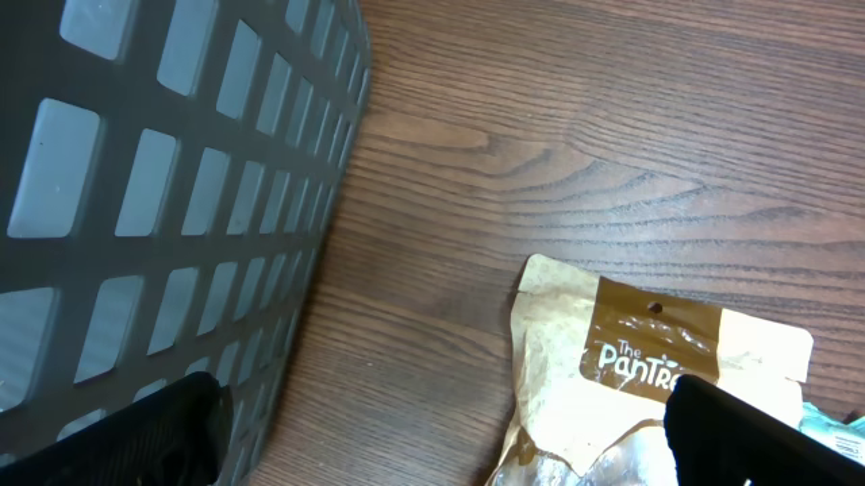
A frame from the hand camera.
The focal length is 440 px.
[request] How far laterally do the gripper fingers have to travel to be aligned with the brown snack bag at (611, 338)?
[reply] Right 3.9 inches.
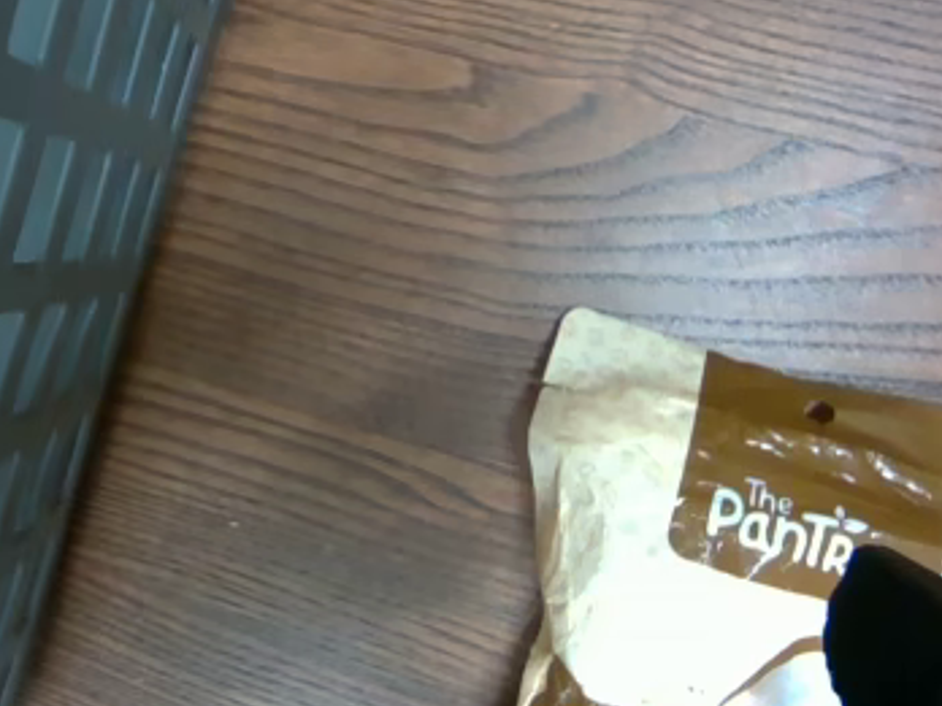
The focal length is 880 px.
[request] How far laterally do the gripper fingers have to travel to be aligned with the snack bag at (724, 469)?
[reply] Right 3.9 inches.
